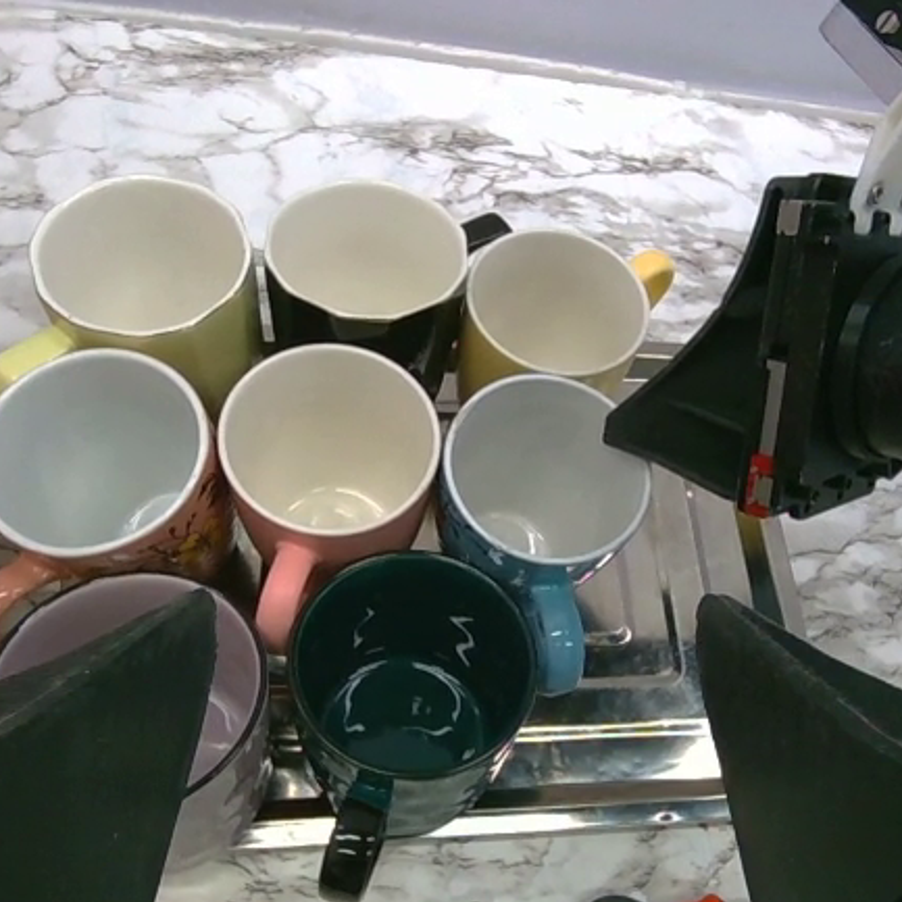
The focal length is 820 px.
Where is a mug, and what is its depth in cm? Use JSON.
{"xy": [144, 259], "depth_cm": 33.0}
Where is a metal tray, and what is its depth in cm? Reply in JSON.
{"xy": [617, 755], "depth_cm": 37.3}
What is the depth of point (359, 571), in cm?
30.5
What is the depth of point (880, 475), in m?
0.268
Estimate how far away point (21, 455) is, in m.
0.288
